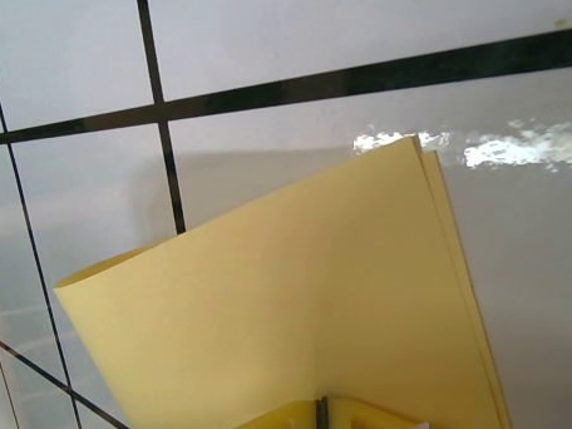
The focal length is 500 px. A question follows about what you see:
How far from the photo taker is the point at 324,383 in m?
0.086

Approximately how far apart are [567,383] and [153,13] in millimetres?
98

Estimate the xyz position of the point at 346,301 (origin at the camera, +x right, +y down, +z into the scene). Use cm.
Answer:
(1.0, 1.4, 7.8)

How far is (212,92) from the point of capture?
0.313 feet

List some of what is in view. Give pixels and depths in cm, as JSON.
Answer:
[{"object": "folded yellow paper", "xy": [314, 301], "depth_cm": 8.2}]

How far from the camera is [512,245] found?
0.200 feet

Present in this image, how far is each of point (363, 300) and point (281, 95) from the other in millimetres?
36

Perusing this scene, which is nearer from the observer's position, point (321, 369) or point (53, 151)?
point (321, 369)

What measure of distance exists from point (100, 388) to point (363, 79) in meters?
0.150

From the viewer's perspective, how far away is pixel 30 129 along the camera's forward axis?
0.532 feet

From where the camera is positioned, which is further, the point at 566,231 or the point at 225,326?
the point at 225,326

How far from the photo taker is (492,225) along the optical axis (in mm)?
62

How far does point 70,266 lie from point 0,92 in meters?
0.064

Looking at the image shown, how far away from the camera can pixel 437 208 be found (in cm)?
6.7

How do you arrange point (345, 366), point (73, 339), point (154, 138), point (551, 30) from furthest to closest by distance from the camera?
1. point (73, 339)
2. point (154, 138)
3. point (345, 366)
4. point (551, 30)

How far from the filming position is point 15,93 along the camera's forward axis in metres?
0.164

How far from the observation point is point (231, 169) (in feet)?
0.317

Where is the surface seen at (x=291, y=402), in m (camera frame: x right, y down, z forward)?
(0.001, 0.036, 0.093)
